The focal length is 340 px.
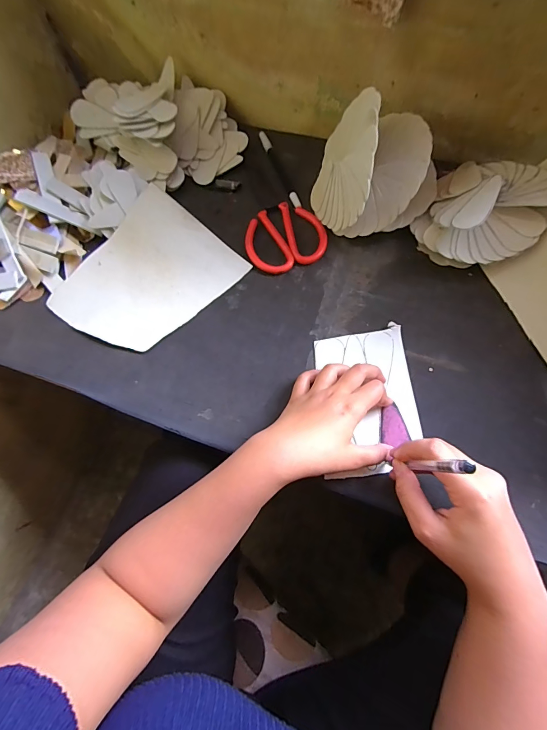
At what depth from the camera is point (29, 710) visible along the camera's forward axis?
18.3 centimetres

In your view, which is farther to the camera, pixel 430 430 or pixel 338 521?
pixel 338 521

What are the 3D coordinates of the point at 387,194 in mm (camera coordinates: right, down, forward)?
(127, -190, 383)

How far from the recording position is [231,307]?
0.410m

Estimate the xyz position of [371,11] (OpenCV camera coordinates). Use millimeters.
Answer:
(99, -358, 348)

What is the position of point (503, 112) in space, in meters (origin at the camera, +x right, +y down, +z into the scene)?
(0.264, -0.290, 0.394)

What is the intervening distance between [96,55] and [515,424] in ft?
2.376

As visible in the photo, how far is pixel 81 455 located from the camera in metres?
0.773

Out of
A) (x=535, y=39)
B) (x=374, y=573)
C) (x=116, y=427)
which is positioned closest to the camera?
(x=535, y=39)

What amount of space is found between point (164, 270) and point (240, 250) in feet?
0.319

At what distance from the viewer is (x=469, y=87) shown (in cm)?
38.5

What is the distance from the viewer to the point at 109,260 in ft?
1.432

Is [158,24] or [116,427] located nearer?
[158,24]

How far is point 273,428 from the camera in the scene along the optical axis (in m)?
0.310

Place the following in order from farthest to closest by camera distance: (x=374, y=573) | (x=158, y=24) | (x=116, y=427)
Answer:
(x=116, y=427) > (x=374, y=573) > (x=158, y=24)

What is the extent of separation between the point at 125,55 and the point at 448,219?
1.606ft

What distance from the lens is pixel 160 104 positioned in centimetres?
42.9

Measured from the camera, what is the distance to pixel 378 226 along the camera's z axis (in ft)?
1.312

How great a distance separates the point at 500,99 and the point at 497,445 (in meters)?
0.381

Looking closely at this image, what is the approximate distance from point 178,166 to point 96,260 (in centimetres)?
17.1

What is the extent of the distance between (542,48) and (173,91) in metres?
0.413

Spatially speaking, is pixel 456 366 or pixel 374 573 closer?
pixel 456 366

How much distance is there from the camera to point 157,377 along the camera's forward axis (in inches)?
14.77
